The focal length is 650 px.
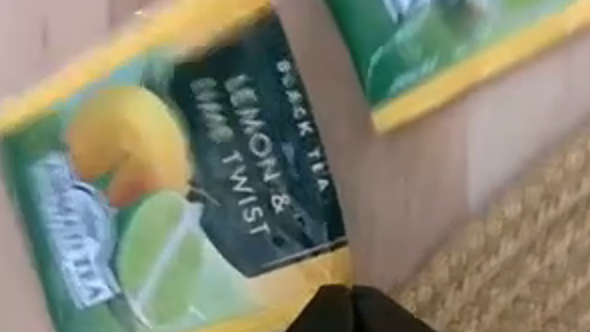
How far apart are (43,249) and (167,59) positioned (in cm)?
5.2

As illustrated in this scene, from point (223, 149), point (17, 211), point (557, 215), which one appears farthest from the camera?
point (17, 211)

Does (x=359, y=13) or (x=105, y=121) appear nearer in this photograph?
(x=359, y=13)

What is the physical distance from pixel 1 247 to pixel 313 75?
8.6 cm

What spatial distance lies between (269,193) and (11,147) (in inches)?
2.76

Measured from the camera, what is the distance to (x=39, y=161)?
14.9cm

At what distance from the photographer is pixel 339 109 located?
0.389ft

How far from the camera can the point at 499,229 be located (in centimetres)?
10.4

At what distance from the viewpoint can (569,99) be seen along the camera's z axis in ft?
0.334

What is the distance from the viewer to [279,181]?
0.400ft

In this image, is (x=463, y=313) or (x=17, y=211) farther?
(x=17, y=211)

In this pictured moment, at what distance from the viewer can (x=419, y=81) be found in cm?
11.2

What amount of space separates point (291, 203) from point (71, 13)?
0.072 meters

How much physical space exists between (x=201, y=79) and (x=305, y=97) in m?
0.024

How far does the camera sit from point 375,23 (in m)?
0.117

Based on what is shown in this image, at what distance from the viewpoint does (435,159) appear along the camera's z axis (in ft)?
0.360

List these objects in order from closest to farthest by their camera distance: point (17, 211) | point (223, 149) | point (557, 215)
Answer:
point (557, 215)
point (223, 149)
point (17, 211)

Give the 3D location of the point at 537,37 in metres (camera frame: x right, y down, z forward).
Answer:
(0.038, -0.020, 0.105)

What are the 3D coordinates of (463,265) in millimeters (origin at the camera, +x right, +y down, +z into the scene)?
(27, 16, 105)

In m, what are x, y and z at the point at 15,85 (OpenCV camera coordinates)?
(-0.067, -0.019, 0.156)

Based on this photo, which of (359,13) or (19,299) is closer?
(359,13)

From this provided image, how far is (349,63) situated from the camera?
11.9cm

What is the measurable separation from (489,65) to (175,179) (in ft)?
0.210
